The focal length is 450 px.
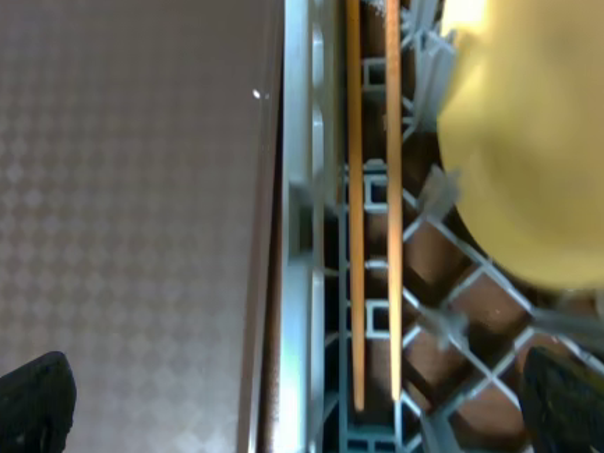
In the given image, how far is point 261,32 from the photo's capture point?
28.2 centimetres

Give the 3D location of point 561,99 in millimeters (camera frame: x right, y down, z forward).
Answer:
(96, -47, 170)

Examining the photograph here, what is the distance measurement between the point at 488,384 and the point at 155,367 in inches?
7.25

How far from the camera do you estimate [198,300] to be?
265 millimetres

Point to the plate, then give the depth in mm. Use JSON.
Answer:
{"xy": [585, 131], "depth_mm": 156}

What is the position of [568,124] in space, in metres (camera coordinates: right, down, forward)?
(0.096, -0.037, 0.165)

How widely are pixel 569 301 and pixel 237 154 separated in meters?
0.195

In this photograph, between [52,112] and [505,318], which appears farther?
[52,112]

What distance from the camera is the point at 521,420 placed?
0.228 metres

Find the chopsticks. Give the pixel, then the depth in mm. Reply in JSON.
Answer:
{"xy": [394, 188], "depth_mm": 240}

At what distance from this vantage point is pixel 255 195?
268 millimetres

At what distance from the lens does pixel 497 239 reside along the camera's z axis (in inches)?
7.16

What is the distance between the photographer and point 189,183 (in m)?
0.277

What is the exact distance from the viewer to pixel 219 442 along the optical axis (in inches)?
9.90

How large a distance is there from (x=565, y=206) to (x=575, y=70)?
0.169 ft

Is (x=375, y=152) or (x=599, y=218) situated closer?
(x=599, y=218)

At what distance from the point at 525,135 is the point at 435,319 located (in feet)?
0.332

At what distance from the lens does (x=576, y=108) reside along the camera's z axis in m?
0.162

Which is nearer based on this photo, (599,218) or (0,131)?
(599,218)
